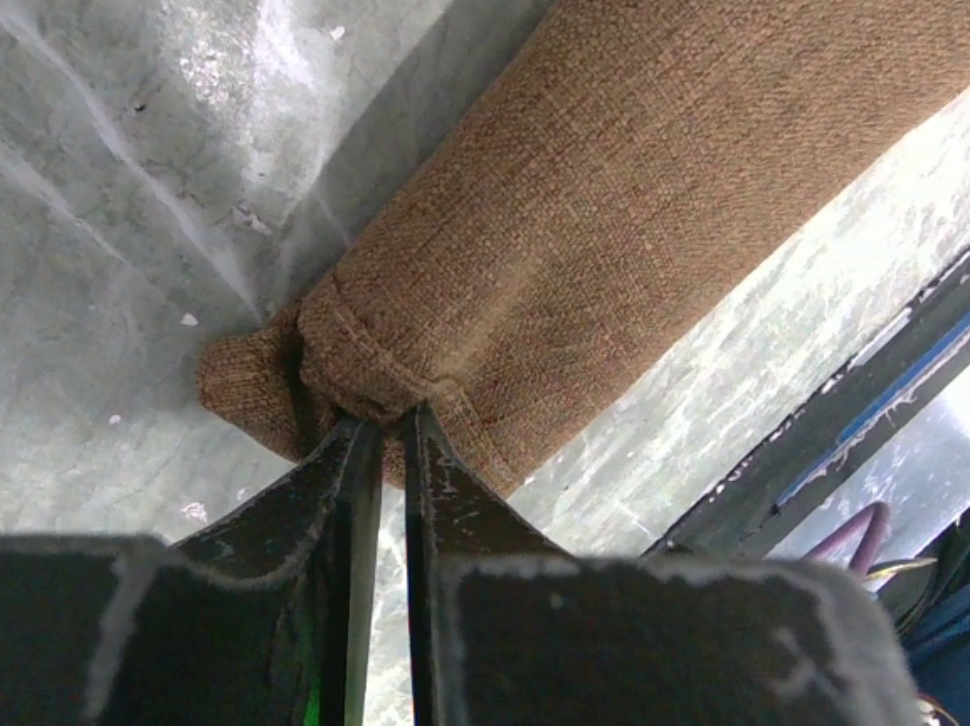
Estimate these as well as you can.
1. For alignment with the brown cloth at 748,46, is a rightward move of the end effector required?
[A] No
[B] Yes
[B] Yes
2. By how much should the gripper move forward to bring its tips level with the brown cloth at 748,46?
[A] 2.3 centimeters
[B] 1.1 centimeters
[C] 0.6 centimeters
[A] 2.3 centimeters
